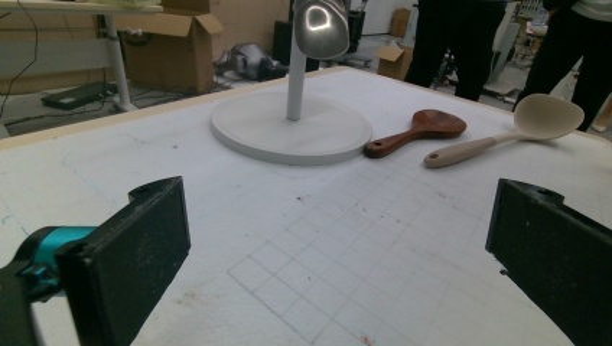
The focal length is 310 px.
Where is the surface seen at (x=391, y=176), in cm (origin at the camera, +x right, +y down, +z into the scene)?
(9.2, 0.4, 33.5)

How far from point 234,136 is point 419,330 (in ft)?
0.851

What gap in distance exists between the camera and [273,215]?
0.850 feet

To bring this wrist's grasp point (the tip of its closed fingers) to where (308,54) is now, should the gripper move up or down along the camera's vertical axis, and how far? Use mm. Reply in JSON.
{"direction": "up", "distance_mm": 133}

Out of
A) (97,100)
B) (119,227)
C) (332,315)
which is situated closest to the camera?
(119,227)

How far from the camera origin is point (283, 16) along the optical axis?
333.2 centimetres

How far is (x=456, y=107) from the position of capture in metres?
0.577

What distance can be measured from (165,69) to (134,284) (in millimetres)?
2405

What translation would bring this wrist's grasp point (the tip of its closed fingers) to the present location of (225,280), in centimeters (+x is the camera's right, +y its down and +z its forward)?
(-6.1, 6.2, 8.7)

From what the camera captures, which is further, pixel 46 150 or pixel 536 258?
pixel 46 150

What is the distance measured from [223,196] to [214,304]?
0.107 m

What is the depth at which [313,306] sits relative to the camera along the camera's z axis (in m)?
0.191

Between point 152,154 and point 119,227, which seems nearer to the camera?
point 119,227

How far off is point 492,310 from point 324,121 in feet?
0.929

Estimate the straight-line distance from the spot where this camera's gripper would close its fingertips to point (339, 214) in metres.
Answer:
0.161

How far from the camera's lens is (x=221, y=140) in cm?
35.6

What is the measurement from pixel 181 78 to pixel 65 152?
2.075 meters

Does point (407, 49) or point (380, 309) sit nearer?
point (380, 309)

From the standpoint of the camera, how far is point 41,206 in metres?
0.238

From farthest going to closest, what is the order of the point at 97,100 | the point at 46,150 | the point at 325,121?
the point at 97,100
the point at 325,121
the point at 46,150

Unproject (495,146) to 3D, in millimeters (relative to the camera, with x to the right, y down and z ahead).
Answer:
(268, -37, 441)

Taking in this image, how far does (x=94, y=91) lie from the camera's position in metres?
1.967

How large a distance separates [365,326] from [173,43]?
226.2 cm

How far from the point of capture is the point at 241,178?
30.2 cm

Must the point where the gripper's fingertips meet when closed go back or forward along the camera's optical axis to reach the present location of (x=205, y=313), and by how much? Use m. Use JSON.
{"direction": "forward", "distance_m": 0.066}

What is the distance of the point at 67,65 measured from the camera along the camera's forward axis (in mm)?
1585

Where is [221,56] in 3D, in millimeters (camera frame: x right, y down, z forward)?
(-723, -990, 2669)
